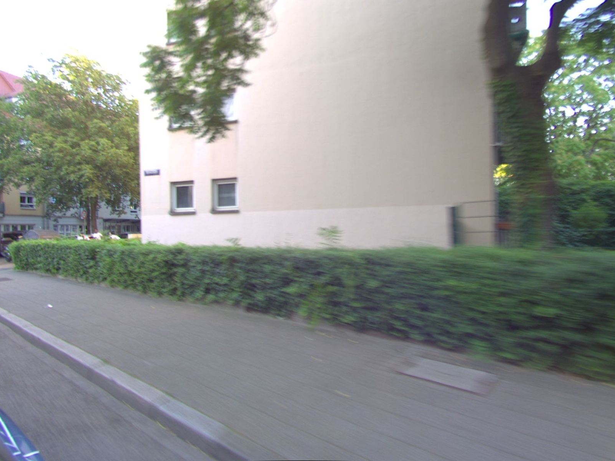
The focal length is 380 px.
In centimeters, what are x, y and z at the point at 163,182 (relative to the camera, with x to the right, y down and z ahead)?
(-481, -158, 1283)

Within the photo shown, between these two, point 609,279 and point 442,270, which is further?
point 442,270

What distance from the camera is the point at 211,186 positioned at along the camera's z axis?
1228 cm

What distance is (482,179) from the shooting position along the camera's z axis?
9.76m

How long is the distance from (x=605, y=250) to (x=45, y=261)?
1580 cm

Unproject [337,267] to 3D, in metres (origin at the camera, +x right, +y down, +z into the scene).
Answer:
(0.41, 0.49, 5.19)

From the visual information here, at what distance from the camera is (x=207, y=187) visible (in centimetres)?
1229

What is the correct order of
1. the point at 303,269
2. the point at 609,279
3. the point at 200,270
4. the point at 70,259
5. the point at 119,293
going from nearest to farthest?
the point at 609,279, the point at 303,269, the point at 200,270, the point at 119,293, the point at 70,259

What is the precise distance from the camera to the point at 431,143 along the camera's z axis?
33.3ft

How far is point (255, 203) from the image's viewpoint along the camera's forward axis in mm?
11737

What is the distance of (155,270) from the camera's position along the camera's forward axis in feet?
27.8

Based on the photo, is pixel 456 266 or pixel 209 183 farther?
pixel 209 183

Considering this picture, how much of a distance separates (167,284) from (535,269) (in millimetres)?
6956

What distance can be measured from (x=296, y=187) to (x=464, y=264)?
7661 millimetres

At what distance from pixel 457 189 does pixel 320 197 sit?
3681mm

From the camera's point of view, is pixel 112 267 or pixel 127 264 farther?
pixel 112 267

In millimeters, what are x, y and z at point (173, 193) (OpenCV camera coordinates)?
(-4491, -1222, 12860)

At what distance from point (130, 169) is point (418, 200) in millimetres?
20887

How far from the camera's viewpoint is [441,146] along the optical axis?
10074 millimetres

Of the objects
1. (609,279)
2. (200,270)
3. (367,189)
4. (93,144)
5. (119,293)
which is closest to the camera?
(609,279)

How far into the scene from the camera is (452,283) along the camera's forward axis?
4.14m

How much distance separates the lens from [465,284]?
13.2 feet

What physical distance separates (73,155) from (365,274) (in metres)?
23.8
